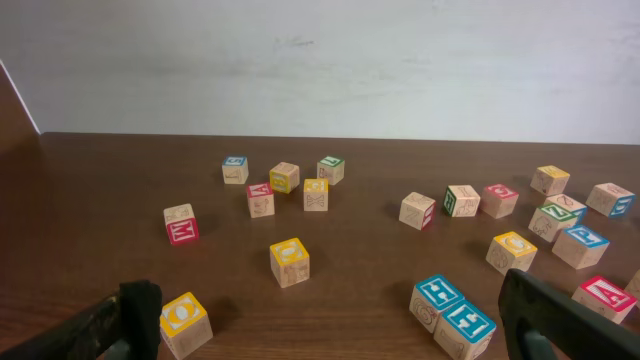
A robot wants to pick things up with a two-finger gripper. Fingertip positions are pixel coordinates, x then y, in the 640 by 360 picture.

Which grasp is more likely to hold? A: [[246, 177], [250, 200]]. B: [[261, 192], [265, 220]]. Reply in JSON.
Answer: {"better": "B", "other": "finger_hits_object"}

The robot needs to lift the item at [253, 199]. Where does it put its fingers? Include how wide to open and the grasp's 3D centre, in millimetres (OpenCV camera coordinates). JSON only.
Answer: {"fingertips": [[240, 209], [280, 202]], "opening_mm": 52, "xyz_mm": [-76, 32, 421]}

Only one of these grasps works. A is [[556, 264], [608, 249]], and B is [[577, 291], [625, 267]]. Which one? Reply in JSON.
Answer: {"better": "A", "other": "misses"}

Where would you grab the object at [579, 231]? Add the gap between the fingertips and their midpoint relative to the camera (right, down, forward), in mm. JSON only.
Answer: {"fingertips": [[534, 239], [621, 263]], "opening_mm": 80, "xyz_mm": [280, 76, 353]}

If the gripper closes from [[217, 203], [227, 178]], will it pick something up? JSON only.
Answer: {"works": false, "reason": "finger_hits_object"}

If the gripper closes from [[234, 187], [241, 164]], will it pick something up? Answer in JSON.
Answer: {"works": true}

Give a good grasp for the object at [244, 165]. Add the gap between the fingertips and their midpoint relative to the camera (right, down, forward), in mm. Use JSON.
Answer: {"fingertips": [[222, 183], [250, 167]], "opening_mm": 57, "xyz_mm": [-126, -10, 490]}

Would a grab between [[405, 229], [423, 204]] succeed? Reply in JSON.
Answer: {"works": true}

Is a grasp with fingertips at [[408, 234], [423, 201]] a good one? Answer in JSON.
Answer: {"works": true}

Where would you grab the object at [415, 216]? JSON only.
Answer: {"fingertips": [[398, 207], [437, 225]]}

